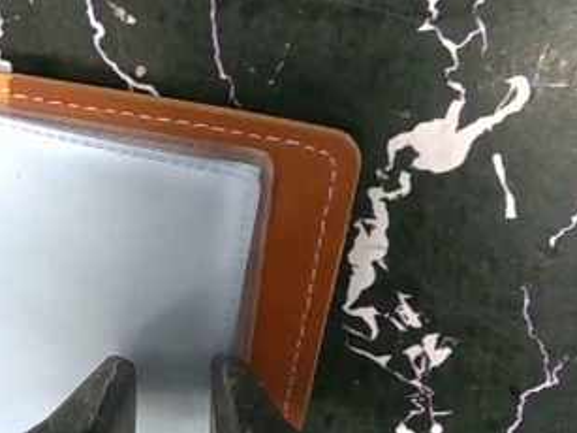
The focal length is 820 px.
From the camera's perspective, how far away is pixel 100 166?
0.441 ft

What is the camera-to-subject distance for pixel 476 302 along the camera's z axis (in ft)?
0.464

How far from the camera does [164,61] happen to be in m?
0.130

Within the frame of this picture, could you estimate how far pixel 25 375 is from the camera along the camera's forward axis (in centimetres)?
15.4

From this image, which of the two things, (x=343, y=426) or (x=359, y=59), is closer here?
(x=359, y=59)

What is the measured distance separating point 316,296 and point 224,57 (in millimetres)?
43

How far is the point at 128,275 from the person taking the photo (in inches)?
5.61

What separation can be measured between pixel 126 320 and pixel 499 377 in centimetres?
6.8

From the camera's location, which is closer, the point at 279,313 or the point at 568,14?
the point at 568,14

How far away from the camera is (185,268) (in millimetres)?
141

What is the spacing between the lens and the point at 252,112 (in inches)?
5.20

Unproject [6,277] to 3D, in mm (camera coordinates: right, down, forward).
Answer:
(-52, 11, 145)

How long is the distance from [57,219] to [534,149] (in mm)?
79

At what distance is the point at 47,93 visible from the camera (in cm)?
13.3

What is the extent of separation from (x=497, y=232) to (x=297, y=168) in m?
0.034

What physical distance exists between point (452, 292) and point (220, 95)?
51 millimetres

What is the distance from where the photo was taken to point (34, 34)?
0.432 ft

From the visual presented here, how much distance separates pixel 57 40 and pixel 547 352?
3.86 inches

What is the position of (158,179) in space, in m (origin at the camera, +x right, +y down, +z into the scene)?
(-0.022, -0.006, 0.134)

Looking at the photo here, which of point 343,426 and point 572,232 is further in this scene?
point 343,426

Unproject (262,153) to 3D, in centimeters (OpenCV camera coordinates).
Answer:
(-0.5, -1.0, 13.2)
